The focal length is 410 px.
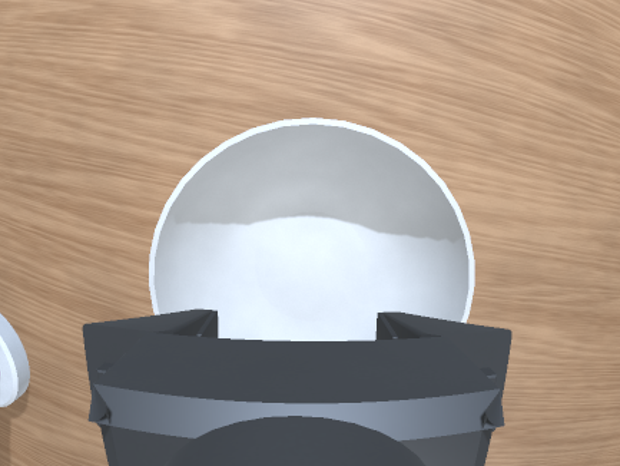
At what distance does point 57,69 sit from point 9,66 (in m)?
0.050

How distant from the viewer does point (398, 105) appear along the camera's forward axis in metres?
0.234

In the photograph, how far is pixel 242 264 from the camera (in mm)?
246

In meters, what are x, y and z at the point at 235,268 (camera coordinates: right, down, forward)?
(-0.045, 0.022, 0.246)

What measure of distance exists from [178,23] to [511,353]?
1.032ft

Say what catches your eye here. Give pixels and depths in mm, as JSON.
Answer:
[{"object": "bowl", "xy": [311, 235], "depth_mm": 244}]

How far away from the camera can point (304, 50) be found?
9.01 inches

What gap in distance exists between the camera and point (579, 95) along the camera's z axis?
231mm

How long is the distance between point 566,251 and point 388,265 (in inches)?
5.11

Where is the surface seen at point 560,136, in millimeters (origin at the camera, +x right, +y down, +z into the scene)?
(168, -59, 236)

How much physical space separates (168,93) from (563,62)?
263mm

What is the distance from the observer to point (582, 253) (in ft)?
0.817

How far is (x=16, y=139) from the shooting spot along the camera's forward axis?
239mm

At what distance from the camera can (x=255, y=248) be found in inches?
9.65

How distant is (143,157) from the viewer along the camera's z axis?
0.240 m
